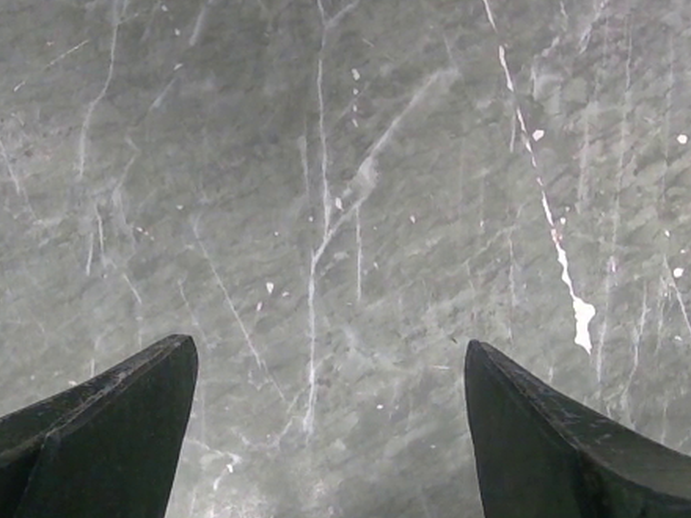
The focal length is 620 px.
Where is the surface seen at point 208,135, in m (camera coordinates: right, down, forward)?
(-0.083, -0.074, 0.374)

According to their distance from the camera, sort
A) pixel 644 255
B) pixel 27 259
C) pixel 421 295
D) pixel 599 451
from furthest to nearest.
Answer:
pixel 644 255, pixel 421 295, pixel 27 259, pixel 599 451

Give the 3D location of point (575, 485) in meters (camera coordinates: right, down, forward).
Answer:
(0.024, 0.024, 0.064)

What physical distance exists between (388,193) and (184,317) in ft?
0.48

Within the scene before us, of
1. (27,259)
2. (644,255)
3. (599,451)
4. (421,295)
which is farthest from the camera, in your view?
(644,255)

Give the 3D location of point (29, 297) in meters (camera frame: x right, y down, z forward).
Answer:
(-0.181, 0.022, 0.352)

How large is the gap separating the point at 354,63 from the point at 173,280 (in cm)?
17.5

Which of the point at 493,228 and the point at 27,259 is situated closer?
the point at 27,259

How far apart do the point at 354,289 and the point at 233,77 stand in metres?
0.15

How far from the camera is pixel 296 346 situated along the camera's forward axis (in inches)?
14.90

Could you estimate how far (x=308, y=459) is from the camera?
0.38 meters

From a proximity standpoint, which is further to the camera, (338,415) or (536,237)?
(536,237)

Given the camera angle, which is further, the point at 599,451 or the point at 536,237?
the point at 536,237

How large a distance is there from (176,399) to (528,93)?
352 mm

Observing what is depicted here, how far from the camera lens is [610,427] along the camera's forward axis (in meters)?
0.09

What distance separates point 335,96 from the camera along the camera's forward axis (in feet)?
1.28

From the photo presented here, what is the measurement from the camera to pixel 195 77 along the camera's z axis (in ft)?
1.23

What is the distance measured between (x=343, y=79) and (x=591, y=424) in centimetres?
33.4

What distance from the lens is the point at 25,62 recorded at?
356 millimetres

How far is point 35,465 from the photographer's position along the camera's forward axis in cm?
7.9

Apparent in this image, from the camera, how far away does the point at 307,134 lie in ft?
1.26

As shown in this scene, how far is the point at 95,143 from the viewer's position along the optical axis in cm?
36.2

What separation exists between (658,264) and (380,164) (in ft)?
0.69
